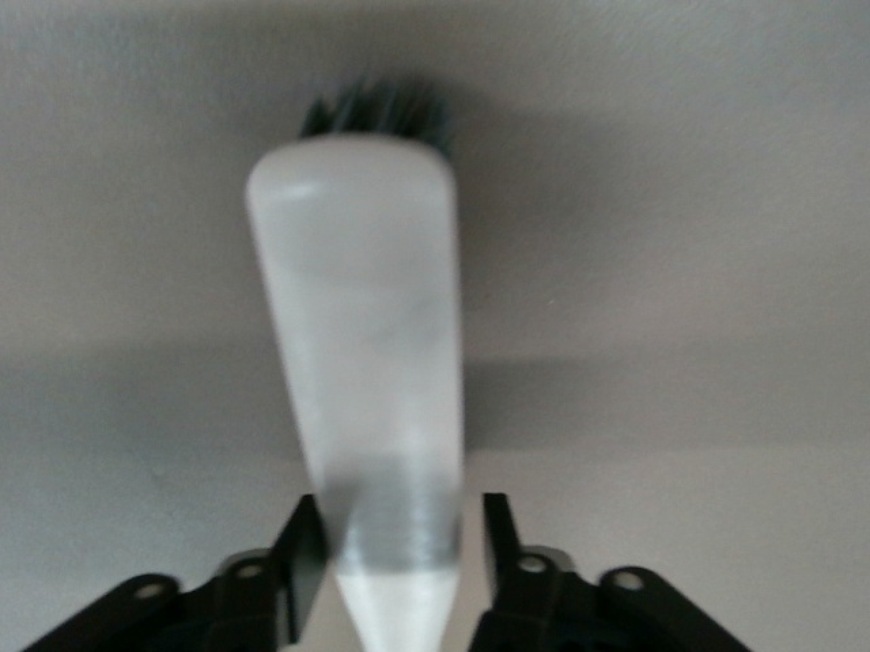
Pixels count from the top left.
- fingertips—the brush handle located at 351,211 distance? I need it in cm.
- 10.4 cm
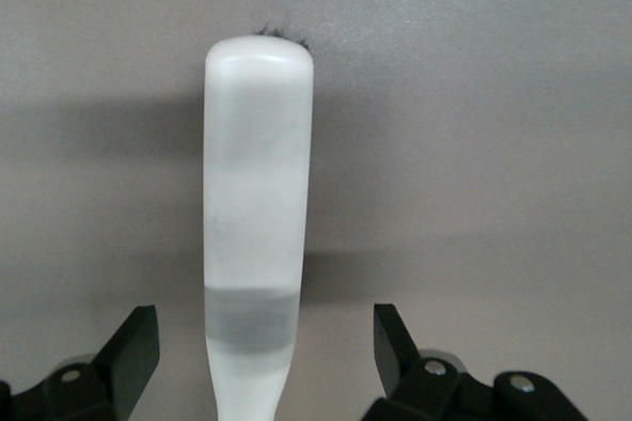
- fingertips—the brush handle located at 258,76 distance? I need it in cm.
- 9.3 cm
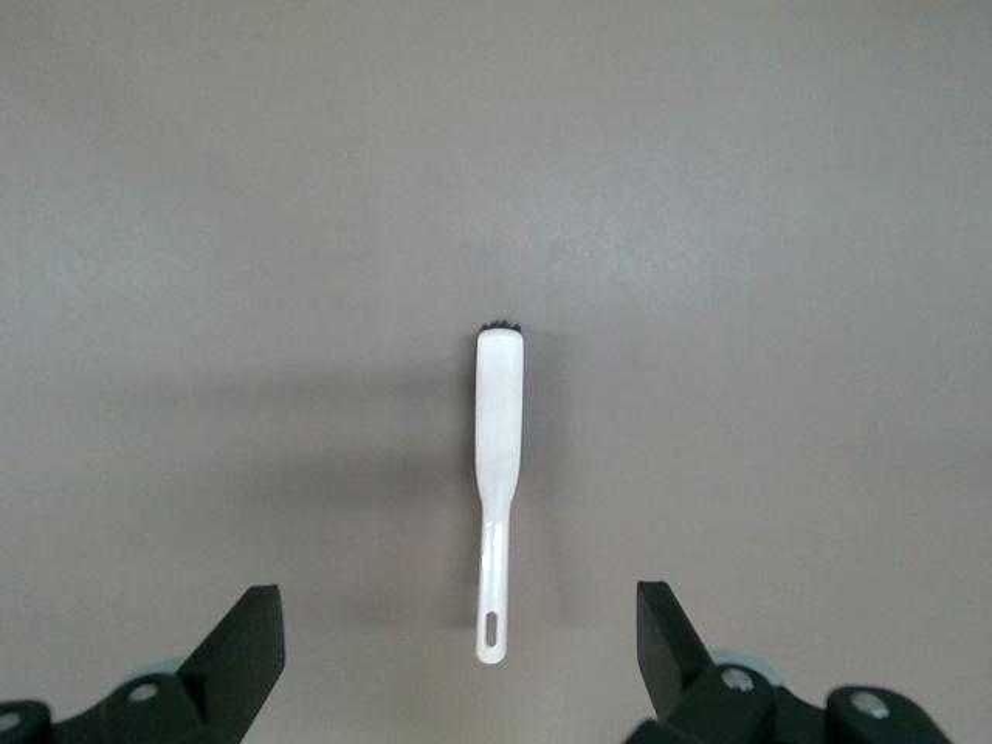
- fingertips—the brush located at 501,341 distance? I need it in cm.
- 34.5 cm
